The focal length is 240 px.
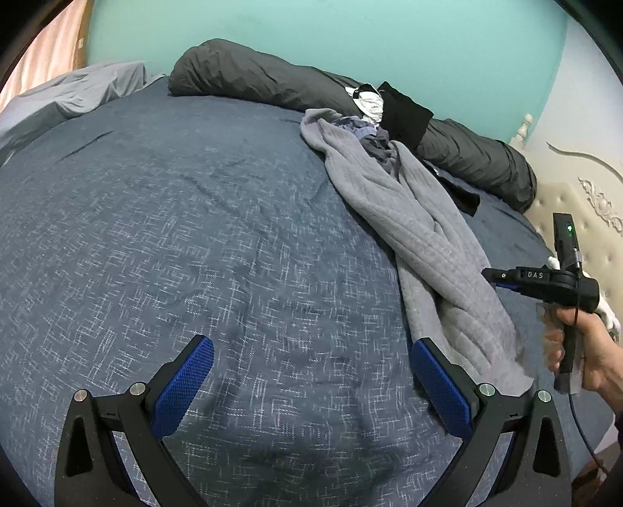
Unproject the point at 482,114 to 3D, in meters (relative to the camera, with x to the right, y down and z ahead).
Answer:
(0.912, -0.798, 0.855)

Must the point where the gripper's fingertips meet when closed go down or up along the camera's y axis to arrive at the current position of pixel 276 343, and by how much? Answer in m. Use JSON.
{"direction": "down", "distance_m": 0.033}

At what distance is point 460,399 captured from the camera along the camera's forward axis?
63mm

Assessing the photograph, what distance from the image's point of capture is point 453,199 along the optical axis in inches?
23.90

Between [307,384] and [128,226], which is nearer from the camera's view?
[307,384]

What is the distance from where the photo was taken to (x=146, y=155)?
1.032ft

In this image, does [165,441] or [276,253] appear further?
[276,253]

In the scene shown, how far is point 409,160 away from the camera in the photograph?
1.710ft

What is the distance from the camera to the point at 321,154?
19.28 inches

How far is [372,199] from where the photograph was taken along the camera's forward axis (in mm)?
361

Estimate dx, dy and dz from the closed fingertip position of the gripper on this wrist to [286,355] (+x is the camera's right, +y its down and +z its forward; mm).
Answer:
(-22, 42, 57)

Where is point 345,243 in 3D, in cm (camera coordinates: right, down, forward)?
(4.0, -2.4, 29.8)

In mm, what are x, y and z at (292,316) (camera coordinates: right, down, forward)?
(-19, 49, 213)

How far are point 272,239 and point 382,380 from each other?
0.614ft

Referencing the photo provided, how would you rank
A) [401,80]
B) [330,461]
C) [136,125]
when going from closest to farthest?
1. [330,461]
2. [136,125]
3. [401,80]

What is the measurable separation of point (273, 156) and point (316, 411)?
41.5 centimetres

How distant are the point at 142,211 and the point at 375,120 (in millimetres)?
762

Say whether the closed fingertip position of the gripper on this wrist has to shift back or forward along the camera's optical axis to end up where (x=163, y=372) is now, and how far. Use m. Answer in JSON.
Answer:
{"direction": "back", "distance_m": 0.057}

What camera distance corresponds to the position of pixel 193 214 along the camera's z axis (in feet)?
0.83

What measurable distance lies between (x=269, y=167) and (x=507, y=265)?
605 millimetres

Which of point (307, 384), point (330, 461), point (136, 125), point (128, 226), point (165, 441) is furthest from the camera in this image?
point (136, 125)

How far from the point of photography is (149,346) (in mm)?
147

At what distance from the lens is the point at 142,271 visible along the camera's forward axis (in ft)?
0.60

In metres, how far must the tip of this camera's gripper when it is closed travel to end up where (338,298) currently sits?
0.11

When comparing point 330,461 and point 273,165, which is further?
point 273,165

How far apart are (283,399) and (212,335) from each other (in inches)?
3.00

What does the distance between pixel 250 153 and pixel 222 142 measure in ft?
0.23
